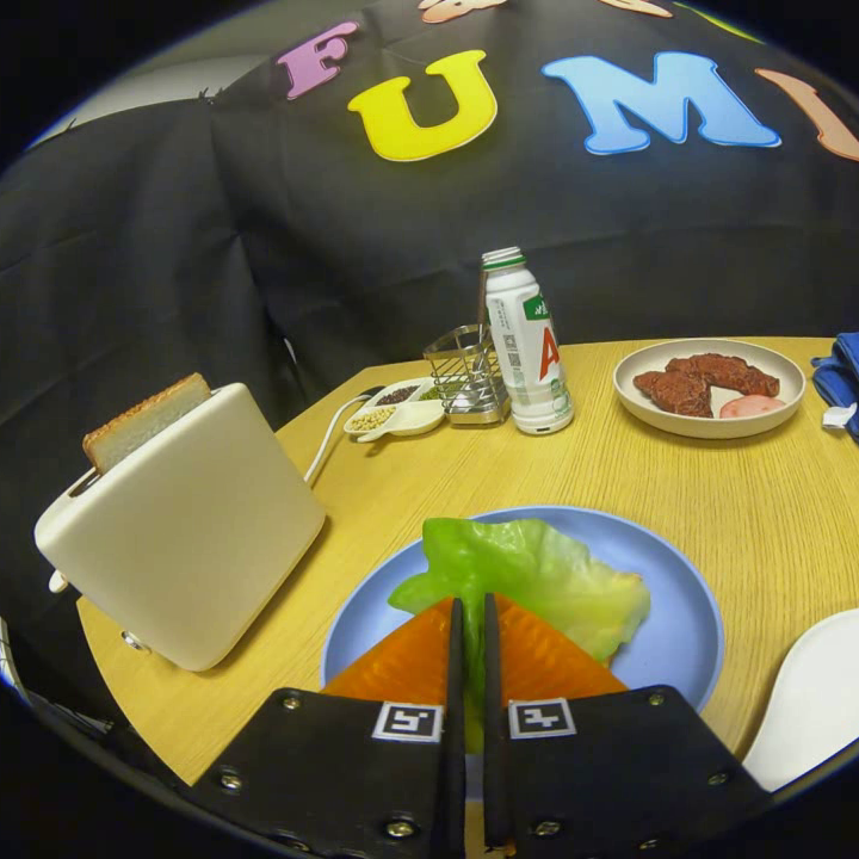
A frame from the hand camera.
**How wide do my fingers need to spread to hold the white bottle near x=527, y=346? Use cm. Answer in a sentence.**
The estimated width of the white bottle near x=527, y=346 is 5.7 centimeters.

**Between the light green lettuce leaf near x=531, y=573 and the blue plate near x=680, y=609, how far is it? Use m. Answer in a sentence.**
Measured in 3D, the distance from the blue plate near x=680, y=609 to the light green lettuce leaf near x=531, y=573 is 0.091 meters.

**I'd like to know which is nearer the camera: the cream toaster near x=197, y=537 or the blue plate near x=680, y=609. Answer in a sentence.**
The nearer to the camera, of the cream toaster near x=197, y=537 and the blue plate near x=680, y=609, is the blue plate.

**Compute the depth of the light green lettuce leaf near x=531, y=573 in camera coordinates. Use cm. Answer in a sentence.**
The light green lettuce leaf near x=531, y=573 lies at roughly 15.5 centimeters from the camera.

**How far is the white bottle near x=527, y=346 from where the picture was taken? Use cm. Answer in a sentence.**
The z-distance from the camera to the white bottle near x=527, y=346 is 34.0 centimeters.

